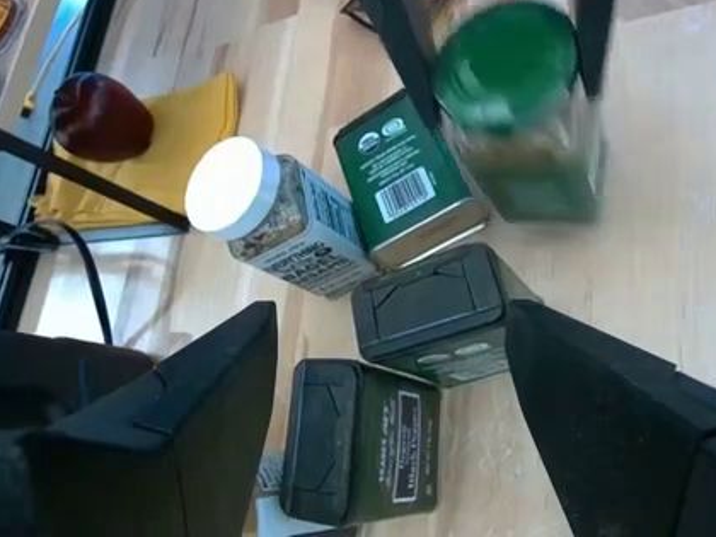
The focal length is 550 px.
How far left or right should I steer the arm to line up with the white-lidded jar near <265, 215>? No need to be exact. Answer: I'd say 4 centimetres left.
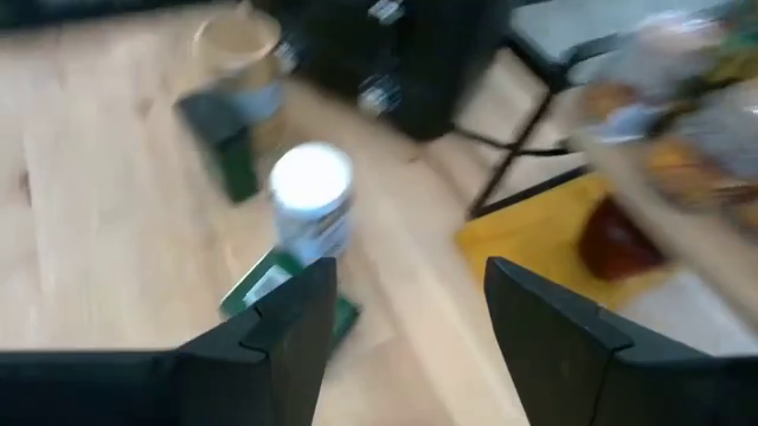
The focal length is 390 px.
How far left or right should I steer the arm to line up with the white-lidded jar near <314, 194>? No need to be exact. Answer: I'd say 5 centimetres left.
